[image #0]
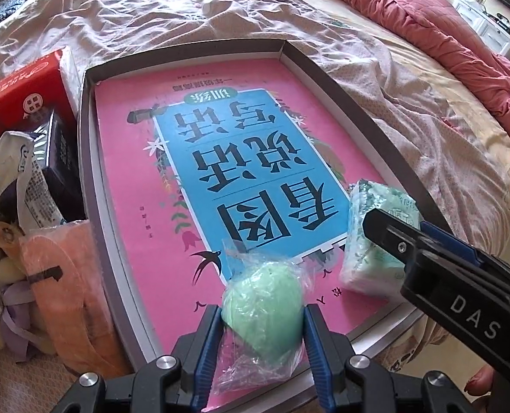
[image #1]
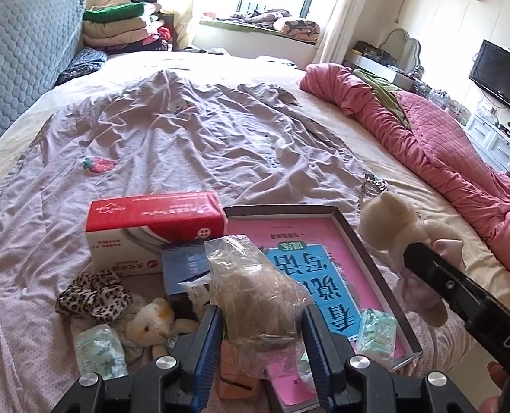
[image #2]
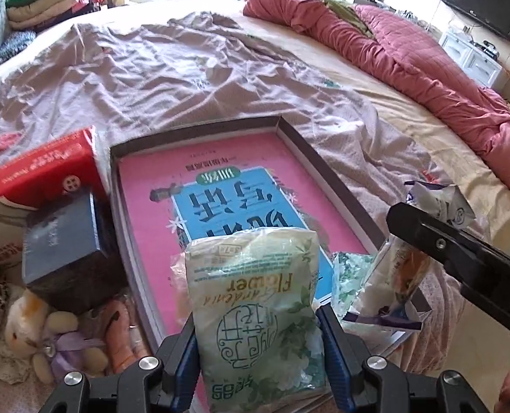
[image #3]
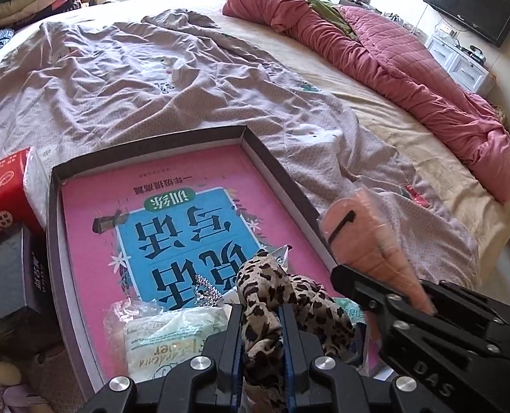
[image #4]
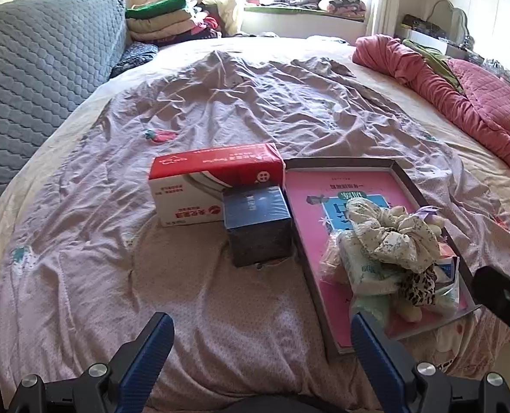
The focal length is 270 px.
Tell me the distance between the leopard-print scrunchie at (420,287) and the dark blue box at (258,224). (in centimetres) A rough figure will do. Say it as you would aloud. Nineteen centimetres.
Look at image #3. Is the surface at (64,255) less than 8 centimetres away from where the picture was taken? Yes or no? No.
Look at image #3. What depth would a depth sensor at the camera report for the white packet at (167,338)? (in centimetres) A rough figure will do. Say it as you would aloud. Eleven centimetres.
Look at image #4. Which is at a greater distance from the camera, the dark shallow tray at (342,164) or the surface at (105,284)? The dark shallow tray at (342,164).
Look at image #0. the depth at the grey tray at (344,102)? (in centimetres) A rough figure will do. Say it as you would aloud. Twenty-three centimetres.
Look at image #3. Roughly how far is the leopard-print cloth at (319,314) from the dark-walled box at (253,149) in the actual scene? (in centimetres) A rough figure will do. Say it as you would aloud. Twenty-two centimetres.
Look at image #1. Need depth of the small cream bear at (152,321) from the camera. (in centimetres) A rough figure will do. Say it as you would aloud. Twenty-four centimetres.
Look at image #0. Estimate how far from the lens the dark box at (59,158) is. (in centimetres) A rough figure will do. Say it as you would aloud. Thirteen centimetres.
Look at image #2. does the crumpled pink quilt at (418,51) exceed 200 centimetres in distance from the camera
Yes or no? No.
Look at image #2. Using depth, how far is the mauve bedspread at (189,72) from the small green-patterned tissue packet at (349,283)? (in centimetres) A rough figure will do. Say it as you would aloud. Forty-nine centimetres.
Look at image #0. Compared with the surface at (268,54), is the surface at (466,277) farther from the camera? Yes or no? No.
